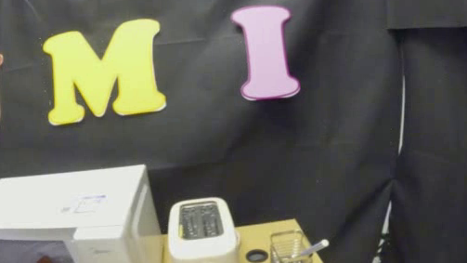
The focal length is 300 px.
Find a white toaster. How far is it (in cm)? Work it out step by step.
Location: (206, 251)
Opposite edges: (167, 253), (239, 250)
Size in the image = sqrt((239 - 167)^2 + (253 - 250)^2) = 72 px
True size ≈ 12.7 cm
Depth = focal length * true size / size in the image = 300 * 12.7 / 72 = 52.9 cm
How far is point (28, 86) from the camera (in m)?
0.735
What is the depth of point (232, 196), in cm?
91.7
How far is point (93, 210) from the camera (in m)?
0.468
